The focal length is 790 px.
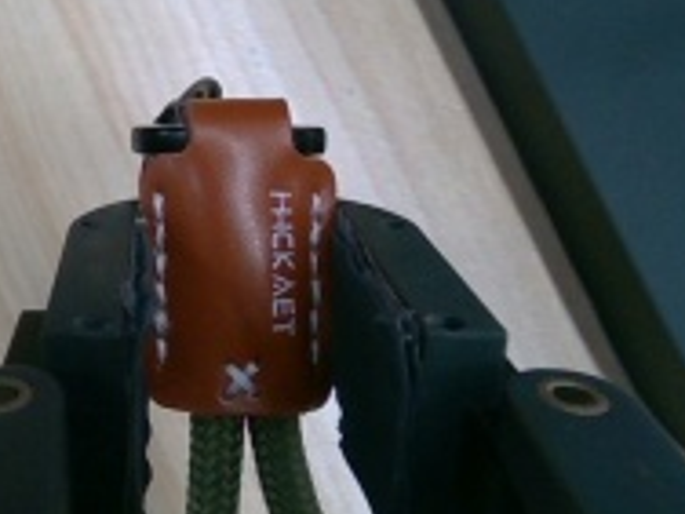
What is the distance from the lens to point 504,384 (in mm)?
76

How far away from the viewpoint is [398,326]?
77 millimetres

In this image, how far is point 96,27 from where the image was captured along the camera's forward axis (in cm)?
22.6

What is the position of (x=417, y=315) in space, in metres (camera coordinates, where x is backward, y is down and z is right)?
(-0.076, 0.005, 0.006)

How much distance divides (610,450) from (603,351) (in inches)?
7.55

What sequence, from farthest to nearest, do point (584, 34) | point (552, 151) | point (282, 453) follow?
point (584, 34), point (552, 151), point (282, 453)

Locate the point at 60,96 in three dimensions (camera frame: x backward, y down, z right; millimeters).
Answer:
(-221, -47, -83)

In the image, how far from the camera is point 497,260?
0.807 feet

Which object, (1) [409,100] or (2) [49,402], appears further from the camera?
(1) [409,100]

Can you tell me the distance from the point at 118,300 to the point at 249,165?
0.069 ft

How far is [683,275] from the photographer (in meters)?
0.26

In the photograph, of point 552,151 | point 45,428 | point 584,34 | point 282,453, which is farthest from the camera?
point 584,34

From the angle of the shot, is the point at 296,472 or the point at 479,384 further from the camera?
the point at 296,472

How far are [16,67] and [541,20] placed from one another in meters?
0.16

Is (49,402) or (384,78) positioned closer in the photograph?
(49,402)

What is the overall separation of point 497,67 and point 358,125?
0.04m

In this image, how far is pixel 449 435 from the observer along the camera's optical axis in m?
0.08

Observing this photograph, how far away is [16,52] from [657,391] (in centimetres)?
20.5

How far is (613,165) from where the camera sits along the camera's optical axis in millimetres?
257

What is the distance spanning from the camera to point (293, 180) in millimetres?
87

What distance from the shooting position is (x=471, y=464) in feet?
0.26

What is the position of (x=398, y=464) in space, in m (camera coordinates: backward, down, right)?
(-0.077, 0.019, 0.005)
